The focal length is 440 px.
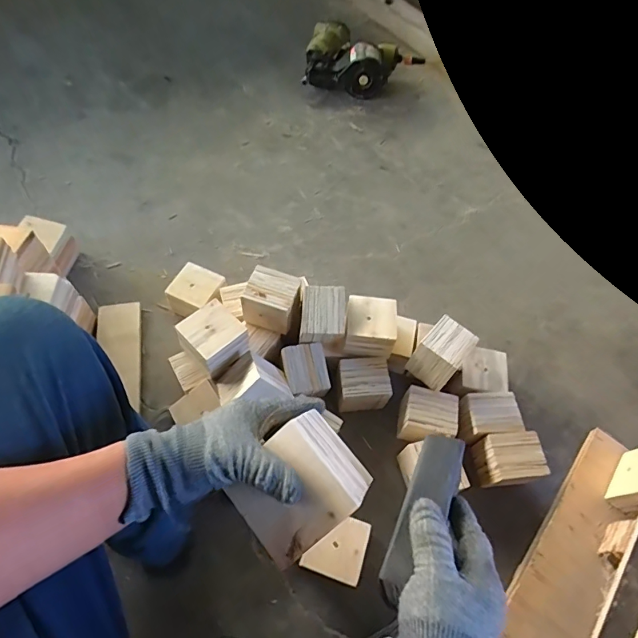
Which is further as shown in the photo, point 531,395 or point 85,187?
point 85,187

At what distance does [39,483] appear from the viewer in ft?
1.076

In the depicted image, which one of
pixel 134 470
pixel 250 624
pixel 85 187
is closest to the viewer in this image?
pixel 134 470

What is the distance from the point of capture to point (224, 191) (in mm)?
1221

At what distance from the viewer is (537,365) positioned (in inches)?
37.90

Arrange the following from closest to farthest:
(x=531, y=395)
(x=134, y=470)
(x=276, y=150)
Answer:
(x=134, y=470) → (x=531, y=395) → (x=276, y=150)

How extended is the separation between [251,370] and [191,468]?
38.2 centimetres

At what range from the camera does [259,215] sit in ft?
3.859

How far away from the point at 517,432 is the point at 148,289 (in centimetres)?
82.7

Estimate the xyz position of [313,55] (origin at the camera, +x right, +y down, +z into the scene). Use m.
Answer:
(-0.020, -0.951, 1.585)

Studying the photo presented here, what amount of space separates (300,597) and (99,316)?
670mm

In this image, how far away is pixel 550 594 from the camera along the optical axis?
1.978ft

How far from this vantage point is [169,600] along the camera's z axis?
69.9 cm

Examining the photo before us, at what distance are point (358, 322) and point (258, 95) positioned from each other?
1.120 metres

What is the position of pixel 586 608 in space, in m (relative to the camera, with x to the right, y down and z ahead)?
(0.356, 0.385, 0.585)

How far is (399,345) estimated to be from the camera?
90.2cm

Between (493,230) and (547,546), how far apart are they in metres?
0.810

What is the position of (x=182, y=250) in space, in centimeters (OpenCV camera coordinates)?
(-33.6, -16.9, 108.0)

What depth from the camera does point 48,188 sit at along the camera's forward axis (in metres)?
1.173

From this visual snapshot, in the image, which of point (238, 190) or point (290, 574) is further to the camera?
point (238, 190)

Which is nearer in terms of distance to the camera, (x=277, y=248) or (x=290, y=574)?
(x=290, y=574)

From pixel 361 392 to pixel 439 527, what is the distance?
0.472 m

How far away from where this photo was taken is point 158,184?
49.41 inches
